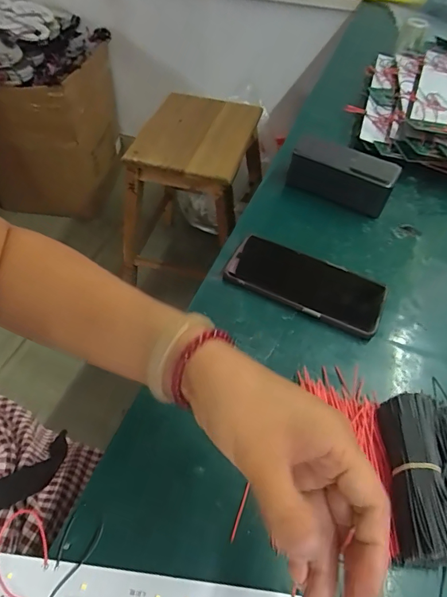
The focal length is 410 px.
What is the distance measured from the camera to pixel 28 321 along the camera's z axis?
0.320 meters

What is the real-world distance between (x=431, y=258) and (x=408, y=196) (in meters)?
0.119

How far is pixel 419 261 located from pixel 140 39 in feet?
4.221

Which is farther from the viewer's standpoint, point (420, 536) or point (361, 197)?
point (361, 197)

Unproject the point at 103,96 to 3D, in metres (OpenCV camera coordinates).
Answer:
(-0.412, -0.691, 1.416)

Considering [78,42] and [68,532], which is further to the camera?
[78,42]

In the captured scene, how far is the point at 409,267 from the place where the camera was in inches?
18.11

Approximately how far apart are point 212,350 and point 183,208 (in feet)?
4.230

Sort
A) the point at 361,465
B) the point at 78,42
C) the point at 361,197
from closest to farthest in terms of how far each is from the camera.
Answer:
1. the point at 361,465
2. the point at 361,197
3. the point at 78,42

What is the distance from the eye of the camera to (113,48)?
1424 mm

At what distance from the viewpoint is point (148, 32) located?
1.325m

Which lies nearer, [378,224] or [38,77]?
[378,224]

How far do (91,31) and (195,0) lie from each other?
1.305 feet

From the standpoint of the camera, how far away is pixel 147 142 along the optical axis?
38.41 inches

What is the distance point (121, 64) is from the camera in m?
1.450

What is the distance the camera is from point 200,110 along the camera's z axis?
1.112 m

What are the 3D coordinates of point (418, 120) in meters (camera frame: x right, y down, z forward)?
(0.269, -0.245, 0.580)

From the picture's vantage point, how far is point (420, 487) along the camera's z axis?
0.288m

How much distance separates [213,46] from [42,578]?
1.330 metres

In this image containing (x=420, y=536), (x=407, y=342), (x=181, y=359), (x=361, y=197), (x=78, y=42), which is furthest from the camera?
(x=78, y=42)

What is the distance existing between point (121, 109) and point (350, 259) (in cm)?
138.2

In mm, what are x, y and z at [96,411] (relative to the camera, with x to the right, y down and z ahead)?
(-348, 311, 1100)

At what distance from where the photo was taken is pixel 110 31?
139.4 centimetres
